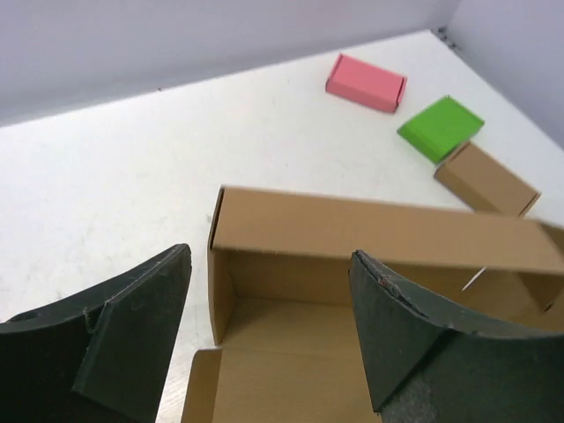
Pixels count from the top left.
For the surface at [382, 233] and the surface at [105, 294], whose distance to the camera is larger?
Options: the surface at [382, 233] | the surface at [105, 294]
the surface at [382, 233]
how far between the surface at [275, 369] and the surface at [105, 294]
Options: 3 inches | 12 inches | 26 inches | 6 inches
12 inches
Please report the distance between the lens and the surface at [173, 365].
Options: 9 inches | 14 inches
14 inches
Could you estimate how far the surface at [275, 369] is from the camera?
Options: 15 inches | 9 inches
15 inches
